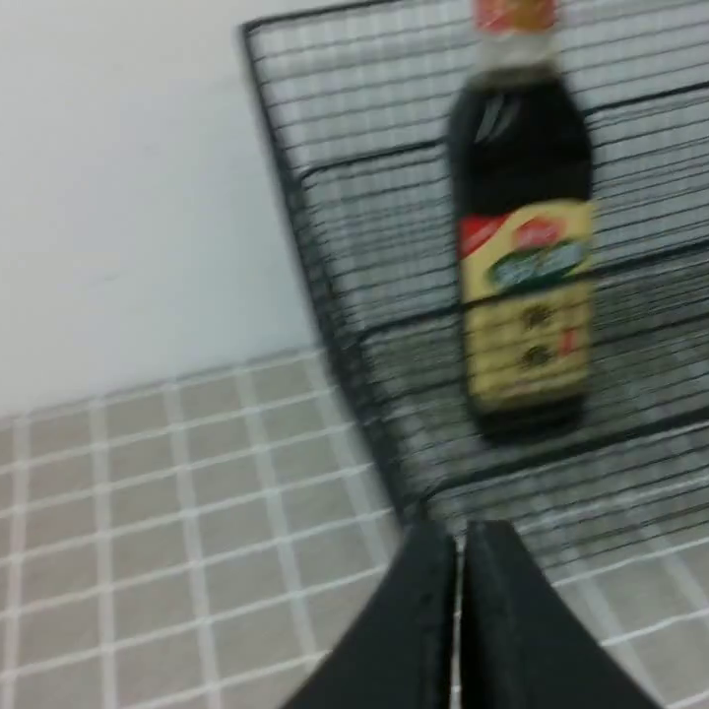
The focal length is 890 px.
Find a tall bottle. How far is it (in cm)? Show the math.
Position in the image: (520, 144)
Opposite edges: (456, 221), (592, 219)
Span in the image = sqrt((592 - 456)^2 + (221 - 219)^2) = 136 px
True span: about 6.3 cm
Depth = focal length * true span / span in the image = 890 * 6.3 / 136 = 41.2 cm
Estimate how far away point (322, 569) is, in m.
0.484
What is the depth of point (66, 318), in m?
0.577
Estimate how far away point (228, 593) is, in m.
0.476
